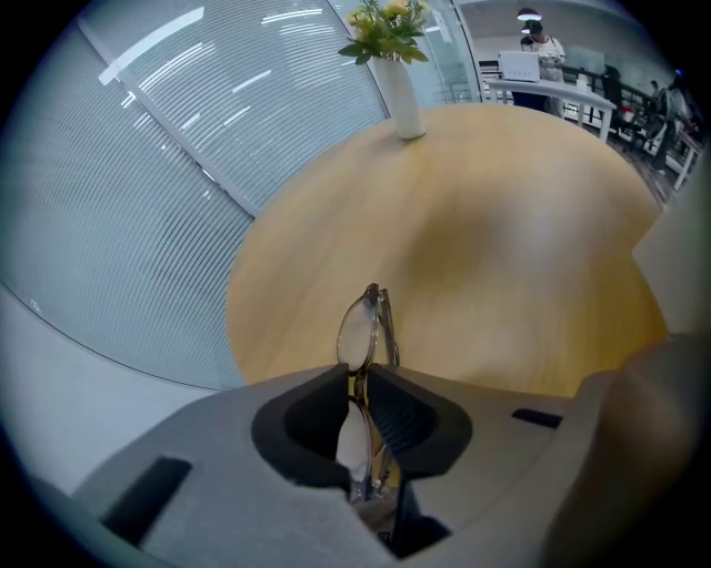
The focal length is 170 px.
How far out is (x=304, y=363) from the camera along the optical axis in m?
0.144

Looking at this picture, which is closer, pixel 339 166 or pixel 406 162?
pixel 406 162

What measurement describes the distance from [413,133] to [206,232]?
81.0 centimetres

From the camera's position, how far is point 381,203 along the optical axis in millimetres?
216

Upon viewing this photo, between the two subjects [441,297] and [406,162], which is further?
[406,162]

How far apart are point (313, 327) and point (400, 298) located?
88 mm

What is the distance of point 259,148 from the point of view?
0.534 meters

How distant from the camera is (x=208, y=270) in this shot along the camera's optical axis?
1.999 ft

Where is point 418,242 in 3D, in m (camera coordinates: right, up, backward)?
(0.060, 0.040, -0.155)

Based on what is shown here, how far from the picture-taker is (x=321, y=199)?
1.054 ft

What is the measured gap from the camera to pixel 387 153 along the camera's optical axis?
312mm

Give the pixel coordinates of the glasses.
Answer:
(363,328)

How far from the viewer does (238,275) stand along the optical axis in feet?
1.072

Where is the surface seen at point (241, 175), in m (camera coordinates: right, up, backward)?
(-0.476, 0.449, -0.545)

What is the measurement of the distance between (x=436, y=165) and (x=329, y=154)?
53.0cm

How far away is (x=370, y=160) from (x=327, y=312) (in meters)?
0.355

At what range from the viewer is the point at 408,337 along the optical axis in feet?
0.390

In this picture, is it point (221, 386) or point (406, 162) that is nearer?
point (406, 162)
